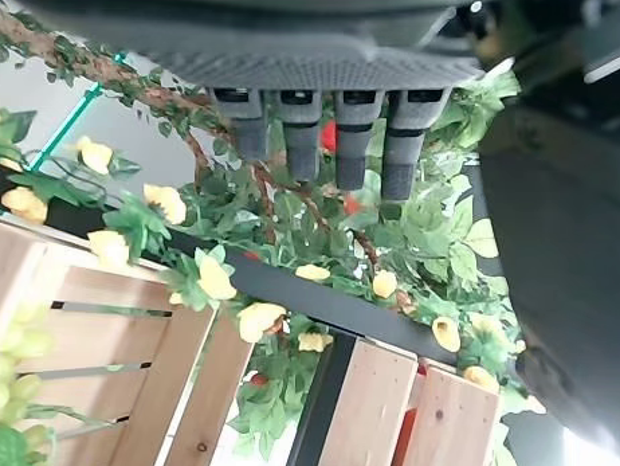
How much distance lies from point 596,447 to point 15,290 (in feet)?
0.897

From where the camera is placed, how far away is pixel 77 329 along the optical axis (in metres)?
0.467

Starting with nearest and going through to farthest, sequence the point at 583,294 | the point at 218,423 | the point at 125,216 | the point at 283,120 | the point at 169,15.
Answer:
1. the point at 169,15
2. the point at 583,294
3. the point at 283,120
4. the point at 125,216
5. the point at 218,423

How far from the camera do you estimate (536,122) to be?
0.220 ft

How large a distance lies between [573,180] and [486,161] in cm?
1.8

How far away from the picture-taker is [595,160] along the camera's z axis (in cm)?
6.2

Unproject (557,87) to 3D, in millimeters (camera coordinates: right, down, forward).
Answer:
(38, -22, 61)

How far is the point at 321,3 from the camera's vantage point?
0.161 feet

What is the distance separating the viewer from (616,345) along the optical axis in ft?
0.267

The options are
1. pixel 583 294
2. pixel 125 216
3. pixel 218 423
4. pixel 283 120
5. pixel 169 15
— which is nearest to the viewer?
pixel 169 15

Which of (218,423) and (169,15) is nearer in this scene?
(169,15)

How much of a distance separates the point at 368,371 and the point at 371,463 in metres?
0.073

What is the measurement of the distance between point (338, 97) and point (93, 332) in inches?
18.56

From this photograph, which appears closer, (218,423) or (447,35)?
(447,35)

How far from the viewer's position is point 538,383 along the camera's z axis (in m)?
0.111

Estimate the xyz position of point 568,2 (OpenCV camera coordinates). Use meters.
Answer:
(0.032, -0.029, 0.049)

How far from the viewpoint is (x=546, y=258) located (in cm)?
8.3

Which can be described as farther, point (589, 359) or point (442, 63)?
point (589, 359)

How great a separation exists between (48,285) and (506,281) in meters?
0.262

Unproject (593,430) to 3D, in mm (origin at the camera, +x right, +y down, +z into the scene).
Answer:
(72, 50, 104)

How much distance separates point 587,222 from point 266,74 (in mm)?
62

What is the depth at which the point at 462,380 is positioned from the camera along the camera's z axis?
368 millimetres

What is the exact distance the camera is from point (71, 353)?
1.541 ft
